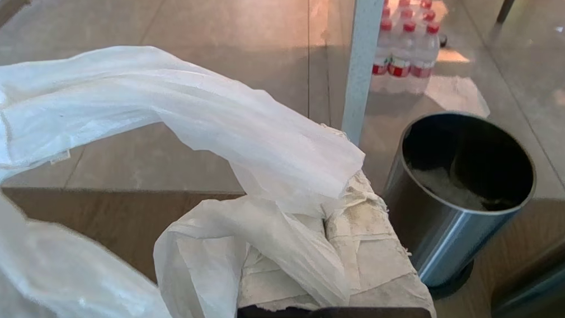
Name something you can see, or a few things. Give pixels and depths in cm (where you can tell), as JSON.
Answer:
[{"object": "steel bin", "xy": [442, 234], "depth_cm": 54.8}, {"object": "trash bag", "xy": [118, 100]}]

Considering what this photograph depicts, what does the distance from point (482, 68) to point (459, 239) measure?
854mm

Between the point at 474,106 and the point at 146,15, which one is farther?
the point at 146,15

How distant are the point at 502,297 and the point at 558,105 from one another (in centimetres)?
70.1

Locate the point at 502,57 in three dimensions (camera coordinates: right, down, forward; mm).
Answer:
(748, -345, 1219)

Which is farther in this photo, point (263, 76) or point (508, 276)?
point (263, 76)

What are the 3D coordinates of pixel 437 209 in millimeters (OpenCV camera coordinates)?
(222, 73, 517)

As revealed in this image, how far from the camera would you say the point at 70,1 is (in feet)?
5.077

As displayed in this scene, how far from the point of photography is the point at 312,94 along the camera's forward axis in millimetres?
1095

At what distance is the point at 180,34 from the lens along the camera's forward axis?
4.404 ft

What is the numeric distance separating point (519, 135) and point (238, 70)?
85.2cm

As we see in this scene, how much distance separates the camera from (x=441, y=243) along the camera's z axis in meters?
0.567

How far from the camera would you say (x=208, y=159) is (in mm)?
946

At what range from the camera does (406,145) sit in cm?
61.9

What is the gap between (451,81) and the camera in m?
1.135

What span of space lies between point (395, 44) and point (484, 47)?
18.40 inches

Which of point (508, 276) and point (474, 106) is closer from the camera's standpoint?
point (508, 276)

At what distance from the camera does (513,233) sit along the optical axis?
2.617 ft
